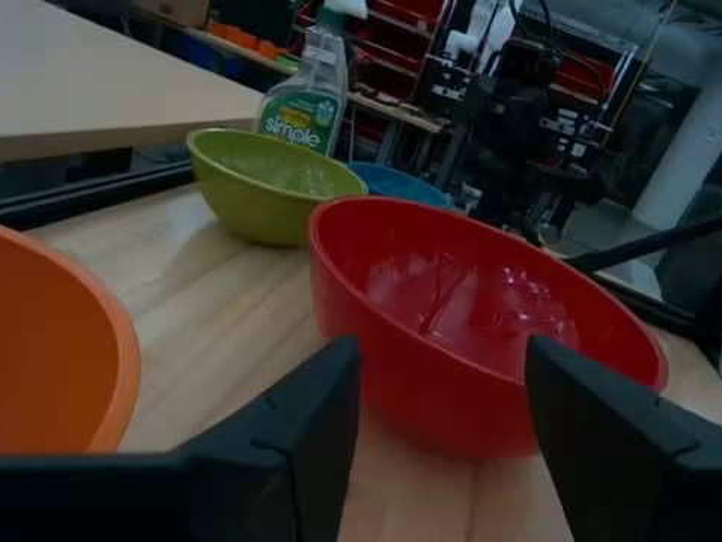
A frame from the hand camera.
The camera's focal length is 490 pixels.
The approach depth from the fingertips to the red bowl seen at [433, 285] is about 31.5 centimetres.
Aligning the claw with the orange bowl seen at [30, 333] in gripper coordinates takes 15.5 centimetres to the left and 2.8 centimetres down.
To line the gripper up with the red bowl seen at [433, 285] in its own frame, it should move 1.0 centimetres to the right and 10.3 centimetres down.
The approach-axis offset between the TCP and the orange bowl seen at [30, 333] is 6.8 centimetres.
